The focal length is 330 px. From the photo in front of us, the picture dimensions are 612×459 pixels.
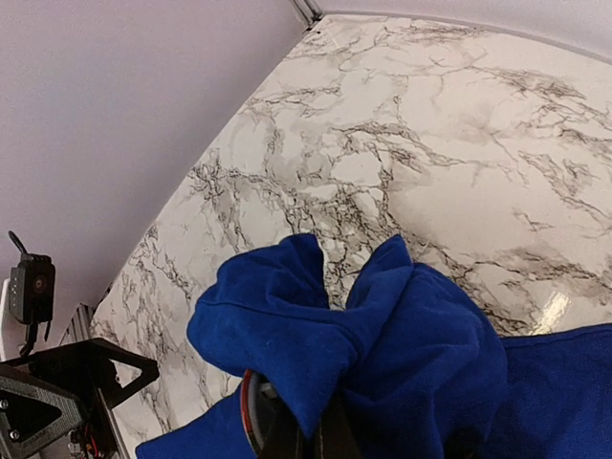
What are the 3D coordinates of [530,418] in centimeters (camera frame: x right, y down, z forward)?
(15.2, 12.5, 15.4)

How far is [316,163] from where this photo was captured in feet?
1.162

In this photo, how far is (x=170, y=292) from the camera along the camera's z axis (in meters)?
0.401

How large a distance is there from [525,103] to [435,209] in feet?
0.470

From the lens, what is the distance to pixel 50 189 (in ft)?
1.394

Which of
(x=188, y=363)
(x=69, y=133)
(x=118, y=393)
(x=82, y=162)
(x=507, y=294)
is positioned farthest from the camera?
(x=82, y=162)

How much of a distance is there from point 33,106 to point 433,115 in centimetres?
53.2

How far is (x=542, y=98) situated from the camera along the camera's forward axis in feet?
0.779

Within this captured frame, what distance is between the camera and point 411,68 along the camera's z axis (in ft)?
1.114

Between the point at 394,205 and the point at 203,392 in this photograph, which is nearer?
the point at 394,205

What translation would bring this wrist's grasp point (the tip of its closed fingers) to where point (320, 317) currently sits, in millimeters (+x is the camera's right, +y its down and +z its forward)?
(6, -24, 5)

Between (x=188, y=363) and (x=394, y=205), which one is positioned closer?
(x=394, y=205)

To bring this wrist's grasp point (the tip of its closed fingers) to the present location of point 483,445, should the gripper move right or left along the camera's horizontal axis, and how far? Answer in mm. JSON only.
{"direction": "right", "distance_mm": 121}

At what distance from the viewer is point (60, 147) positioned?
1.348 feet

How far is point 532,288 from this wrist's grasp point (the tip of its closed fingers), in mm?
194

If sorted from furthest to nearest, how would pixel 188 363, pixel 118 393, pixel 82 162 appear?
pixel 82 162, pixel 188 363, pixel 118 393

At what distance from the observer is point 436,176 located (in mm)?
271

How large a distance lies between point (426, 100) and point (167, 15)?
0.412 meters

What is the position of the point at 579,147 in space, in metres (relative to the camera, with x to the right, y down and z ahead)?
(0.238, -0.068, 0.204)

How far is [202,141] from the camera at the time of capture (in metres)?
0.565

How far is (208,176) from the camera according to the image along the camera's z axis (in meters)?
0.458

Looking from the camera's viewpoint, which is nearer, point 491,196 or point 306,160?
point 491,196

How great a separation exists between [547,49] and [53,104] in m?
0.647

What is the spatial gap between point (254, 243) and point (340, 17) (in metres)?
0.399

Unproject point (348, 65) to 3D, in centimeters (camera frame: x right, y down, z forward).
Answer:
(6.7, -21.5, 40.0)

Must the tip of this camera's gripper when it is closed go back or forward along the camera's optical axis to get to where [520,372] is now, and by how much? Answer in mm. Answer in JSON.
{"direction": "forward", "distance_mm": 76}

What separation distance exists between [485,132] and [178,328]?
392 millimetres
